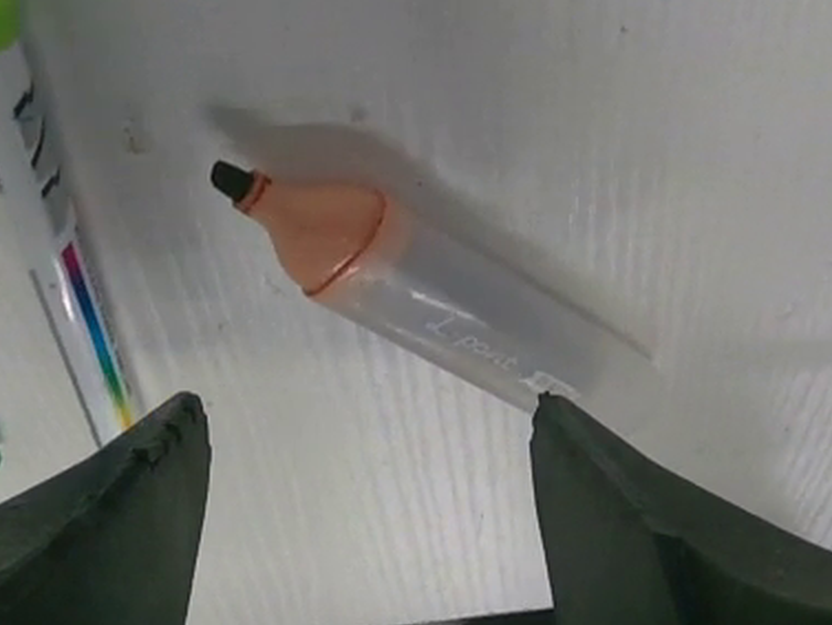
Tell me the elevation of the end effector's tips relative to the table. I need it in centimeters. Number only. 2.6
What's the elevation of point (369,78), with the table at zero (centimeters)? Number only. 0.0
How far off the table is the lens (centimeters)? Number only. 11.9
